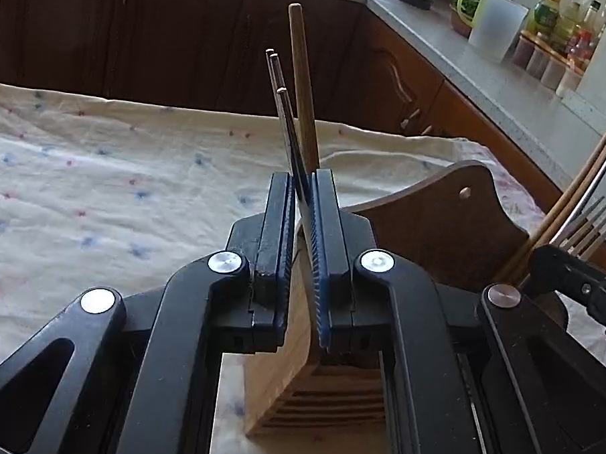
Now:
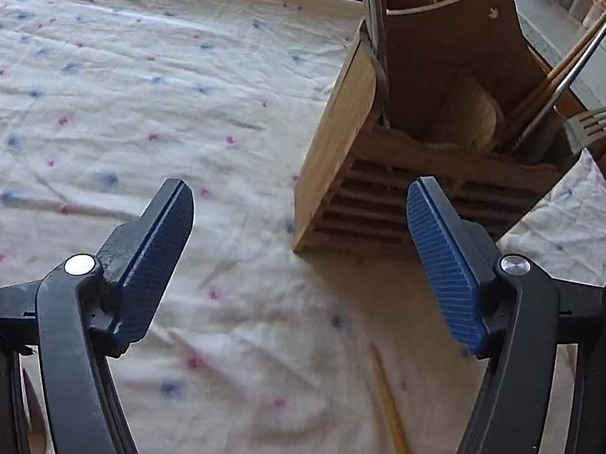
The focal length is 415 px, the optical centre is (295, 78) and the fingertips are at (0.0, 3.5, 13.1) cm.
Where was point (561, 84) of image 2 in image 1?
[546, 242]
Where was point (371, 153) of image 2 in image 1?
[315, 387]
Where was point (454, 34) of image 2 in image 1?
[418, 227]
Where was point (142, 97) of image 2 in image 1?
[72, 264]
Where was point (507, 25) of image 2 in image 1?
[480, 200]
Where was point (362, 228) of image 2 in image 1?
[318, 422]
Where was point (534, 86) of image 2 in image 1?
[514, 249]
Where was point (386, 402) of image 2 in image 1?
out of view
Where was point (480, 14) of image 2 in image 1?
[449, 199]
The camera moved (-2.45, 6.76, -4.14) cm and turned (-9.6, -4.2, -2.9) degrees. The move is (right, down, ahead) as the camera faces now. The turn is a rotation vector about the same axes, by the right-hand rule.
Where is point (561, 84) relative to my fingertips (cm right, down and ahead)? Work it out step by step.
Match in image 1: (546, 242)
Lens distortion: too large to triangulate
Depth ≈ 23.3 cm
Right of the camera ≈ 17.6 cm
Down from the camera ≈ 0.4 cm
Offset = (right, down, depth) − fingertips = (17.6, 0.4, 23.3) − (0.0, 3.5, 13.1) = (17.6, -3.1, 10.2) cm
Between the fingers? no
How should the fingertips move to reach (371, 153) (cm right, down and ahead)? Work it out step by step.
Match in image 1: (315, 387)
Lens distortion: too large to triangulate
Depth ≈ 19.7 cm
Right of the camera ≈ 3.7 cm
Down from the camera ≈ 3.7 cm
Offset = (right, down, depth) − fingertips = (3.7, 3.7, 19.7) − (0.0, 3.5, 13.1) = (3.7, 0.2, 6.6) cm
Between the fingers? no
